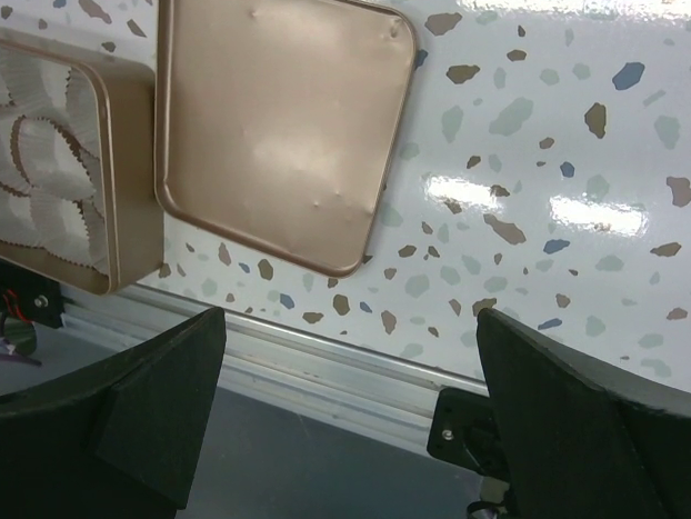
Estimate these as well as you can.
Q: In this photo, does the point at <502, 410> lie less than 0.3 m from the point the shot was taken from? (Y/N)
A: Y
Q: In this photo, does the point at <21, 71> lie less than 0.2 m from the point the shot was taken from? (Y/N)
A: N
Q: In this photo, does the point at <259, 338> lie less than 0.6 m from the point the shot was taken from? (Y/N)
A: Y
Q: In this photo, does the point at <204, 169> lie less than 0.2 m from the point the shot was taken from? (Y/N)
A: N
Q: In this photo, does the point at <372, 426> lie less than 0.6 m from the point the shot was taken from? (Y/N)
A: Y
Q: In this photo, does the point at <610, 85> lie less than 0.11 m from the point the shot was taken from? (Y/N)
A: N
